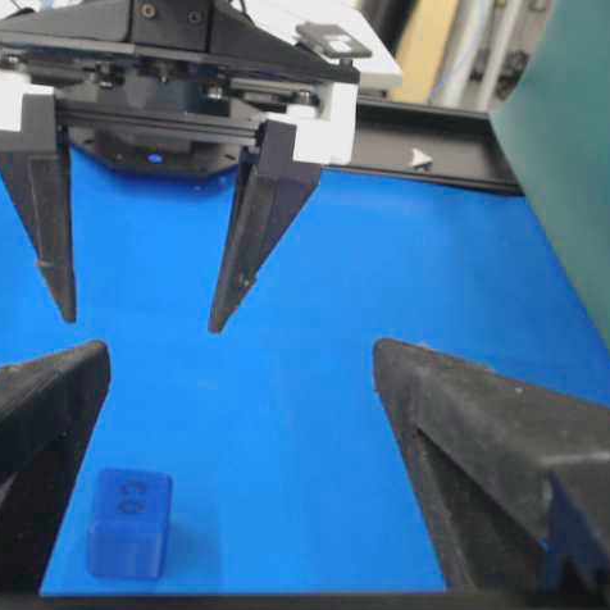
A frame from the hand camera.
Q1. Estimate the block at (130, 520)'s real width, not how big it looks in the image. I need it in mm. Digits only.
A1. 36

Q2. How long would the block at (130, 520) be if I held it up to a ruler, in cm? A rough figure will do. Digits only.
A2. 5

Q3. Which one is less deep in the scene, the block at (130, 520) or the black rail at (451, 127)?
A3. block

